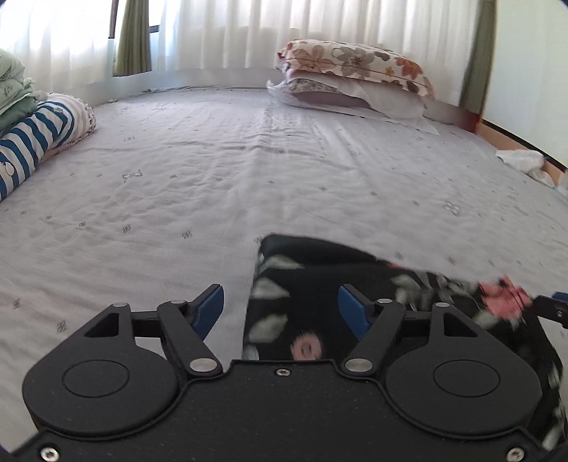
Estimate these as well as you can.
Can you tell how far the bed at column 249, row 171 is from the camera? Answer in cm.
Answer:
I'd say 44.2 cm.
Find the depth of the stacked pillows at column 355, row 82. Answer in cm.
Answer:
96.9 cm or so.
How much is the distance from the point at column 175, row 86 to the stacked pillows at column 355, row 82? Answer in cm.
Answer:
approx 106.7 cm
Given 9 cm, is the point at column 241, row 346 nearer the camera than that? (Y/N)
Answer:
N
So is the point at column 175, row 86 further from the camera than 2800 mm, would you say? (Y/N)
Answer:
N
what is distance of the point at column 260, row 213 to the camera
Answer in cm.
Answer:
It's about 33.7 cm away.
